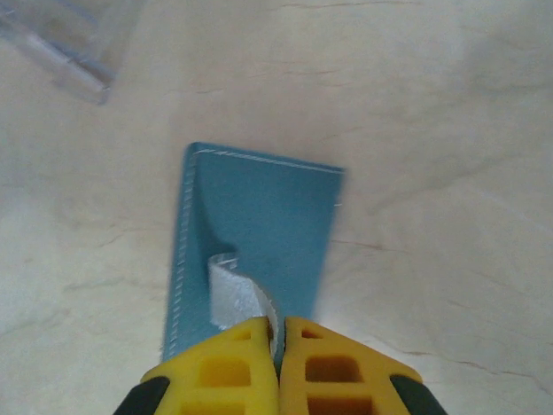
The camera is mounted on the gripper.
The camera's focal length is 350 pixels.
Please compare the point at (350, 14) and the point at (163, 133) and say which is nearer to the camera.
point at (350, 14)

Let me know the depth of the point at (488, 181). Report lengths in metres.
0.148

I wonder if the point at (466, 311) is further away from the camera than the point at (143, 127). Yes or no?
No

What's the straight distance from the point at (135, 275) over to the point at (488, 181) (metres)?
0.210

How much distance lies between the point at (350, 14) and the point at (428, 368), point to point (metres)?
0.171

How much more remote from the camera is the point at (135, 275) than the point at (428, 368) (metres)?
0.064

